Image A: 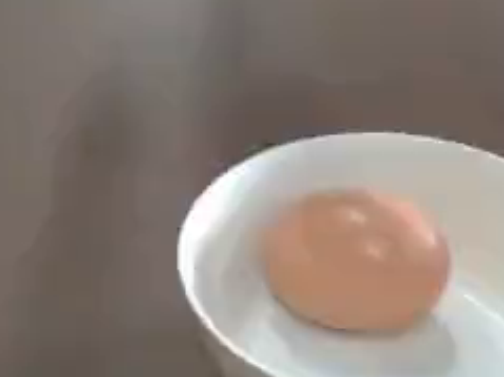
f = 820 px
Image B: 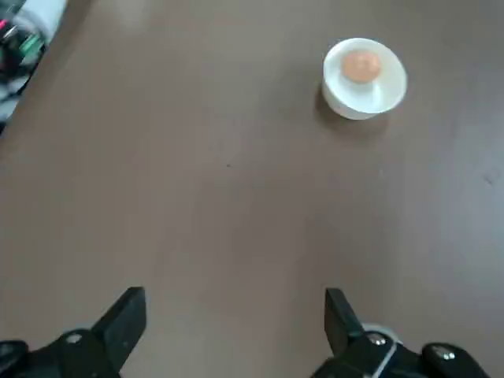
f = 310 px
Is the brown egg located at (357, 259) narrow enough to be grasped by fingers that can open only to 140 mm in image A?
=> yes
